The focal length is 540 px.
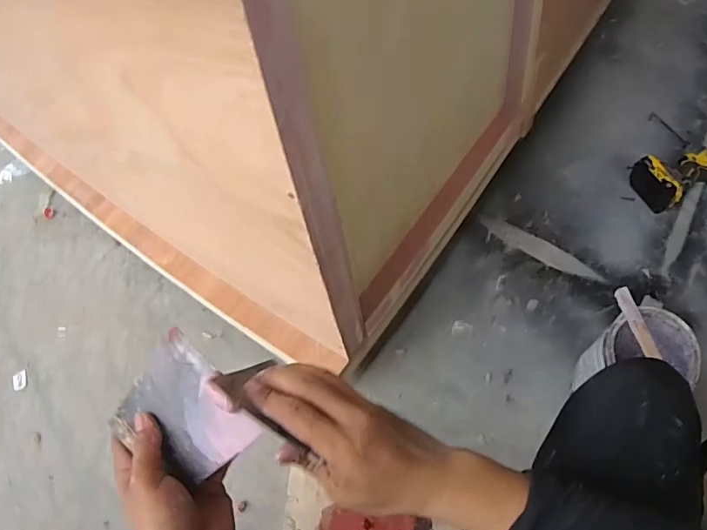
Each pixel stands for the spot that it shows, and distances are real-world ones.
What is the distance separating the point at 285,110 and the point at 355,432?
0.258 metres

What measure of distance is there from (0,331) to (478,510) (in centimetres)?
116.0

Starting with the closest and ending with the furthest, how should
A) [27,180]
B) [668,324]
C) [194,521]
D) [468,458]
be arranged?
[194,521] → [468,458] → [668,324] → [27,180]

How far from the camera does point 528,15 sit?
834 mm

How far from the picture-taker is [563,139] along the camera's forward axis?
114.1 cm

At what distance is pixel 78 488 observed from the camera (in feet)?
2.805

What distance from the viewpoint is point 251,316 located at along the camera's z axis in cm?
90.8

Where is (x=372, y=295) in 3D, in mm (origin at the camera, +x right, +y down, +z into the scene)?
(29, 48, 831)

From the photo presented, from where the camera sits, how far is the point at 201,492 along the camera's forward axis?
364 millimetres

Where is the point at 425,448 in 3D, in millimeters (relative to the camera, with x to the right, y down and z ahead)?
(52, 137, 381)

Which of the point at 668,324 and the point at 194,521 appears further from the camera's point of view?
the point at 668,324

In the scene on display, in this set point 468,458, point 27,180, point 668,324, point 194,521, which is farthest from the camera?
point 27,180

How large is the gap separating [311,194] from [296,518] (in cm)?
54.9

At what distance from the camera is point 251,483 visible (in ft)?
2.756

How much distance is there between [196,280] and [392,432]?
0.669 metres

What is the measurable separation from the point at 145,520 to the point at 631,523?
0.345 metres

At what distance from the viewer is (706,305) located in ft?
2.982

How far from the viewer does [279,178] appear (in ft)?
1.630

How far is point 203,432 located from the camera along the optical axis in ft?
1.227

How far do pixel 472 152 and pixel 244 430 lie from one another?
739 mm

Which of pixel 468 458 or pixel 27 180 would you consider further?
pixel 27 180

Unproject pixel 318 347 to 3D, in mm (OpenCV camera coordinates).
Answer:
(-57, 134, 864)
